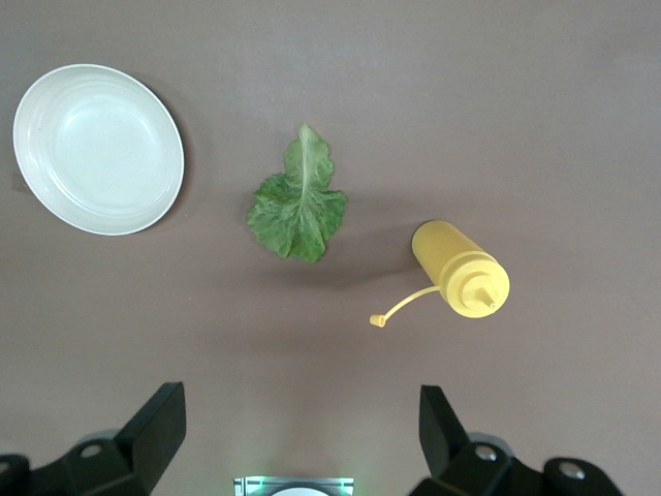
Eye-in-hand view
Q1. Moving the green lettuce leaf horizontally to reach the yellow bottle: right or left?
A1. Right

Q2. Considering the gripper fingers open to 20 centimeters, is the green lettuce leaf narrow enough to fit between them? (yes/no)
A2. Yes

